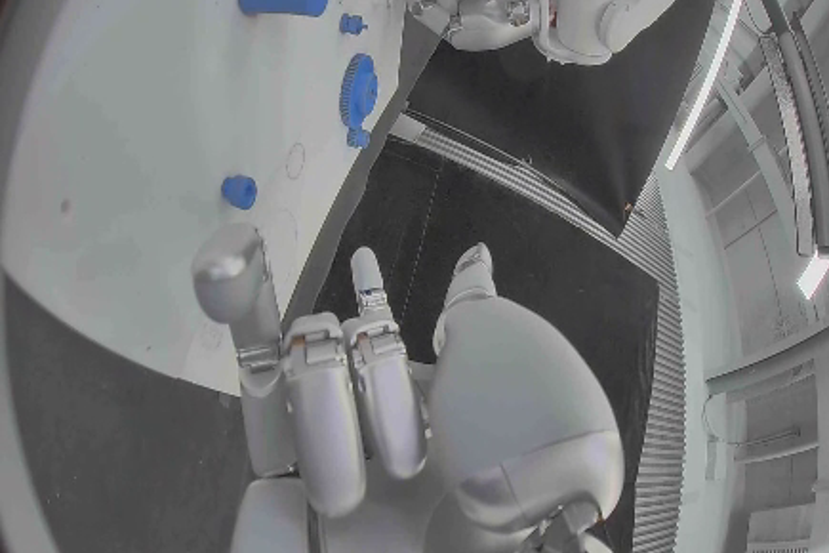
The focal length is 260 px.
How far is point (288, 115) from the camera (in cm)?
13.6
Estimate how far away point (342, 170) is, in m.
0.261
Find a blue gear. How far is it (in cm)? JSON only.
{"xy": [359, 96], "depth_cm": 20.7}
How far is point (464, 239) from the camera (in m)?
0.852
